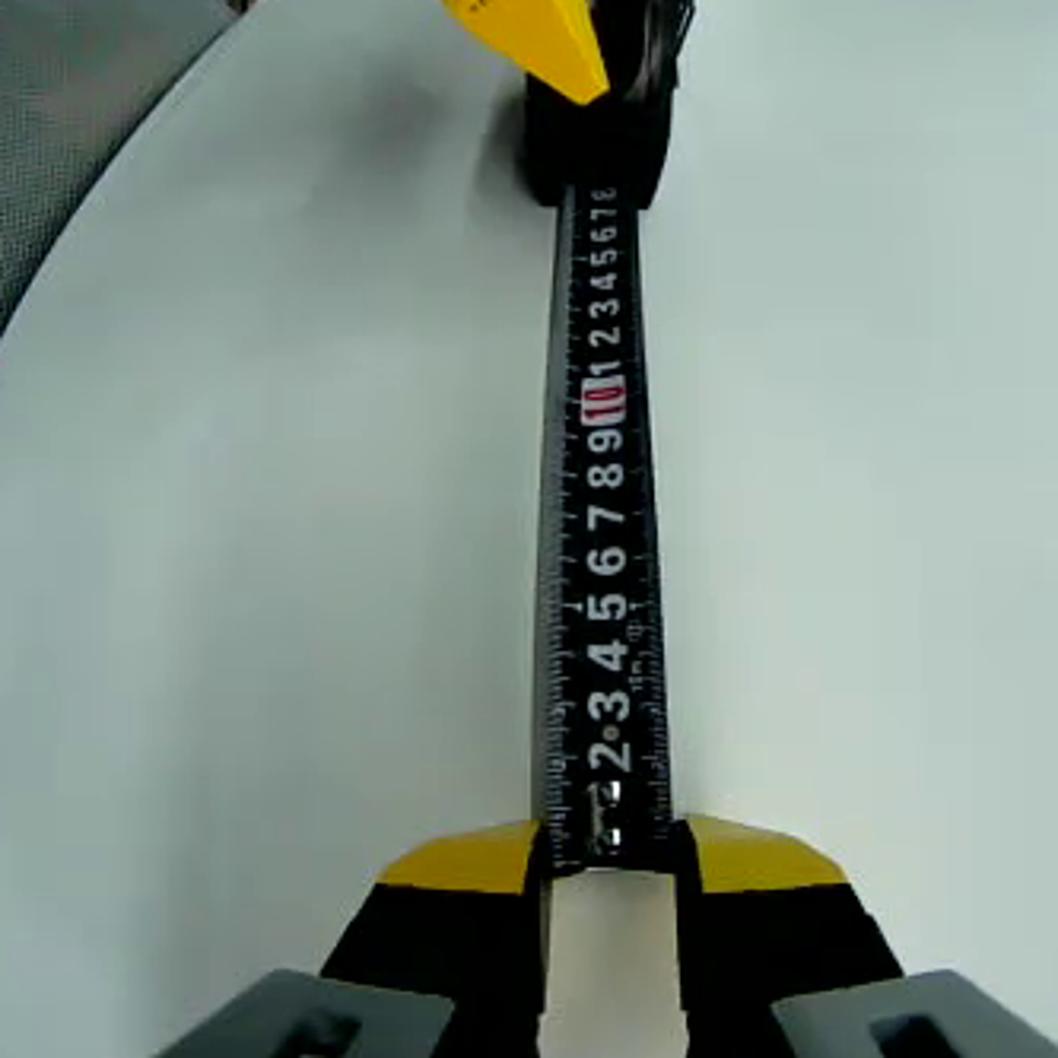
Operator: The tape measure @ x=605, y=745: how wide? Round it.
Robot: 1 inch
Operator: I'd like the distance from the camera to the tape measure @ x=605, y=745. Round it.
Robot: 5 inches
